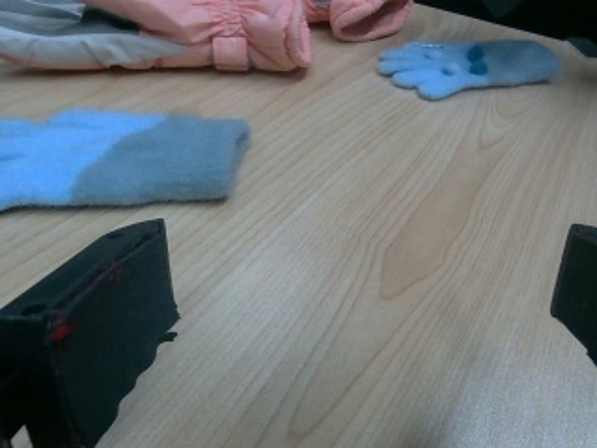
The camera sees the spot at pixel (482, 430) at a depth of one hundred sixteen millimetres.
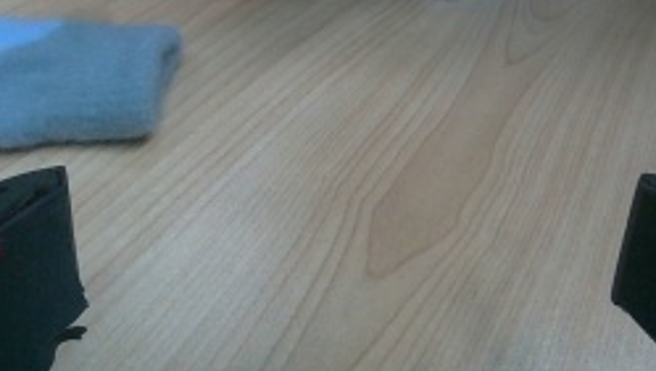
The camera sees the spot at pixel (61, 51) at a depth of one hundred eighty-eight millimetres.
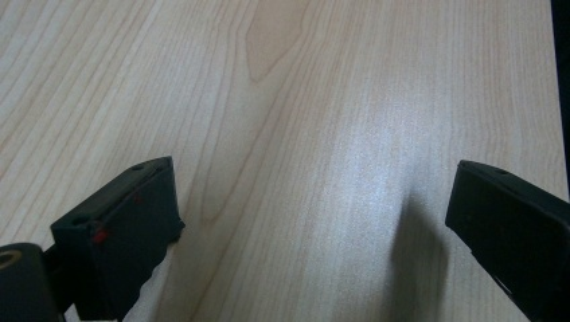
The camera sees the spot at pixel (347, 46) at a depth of one hundred twenty-eight millimetres.
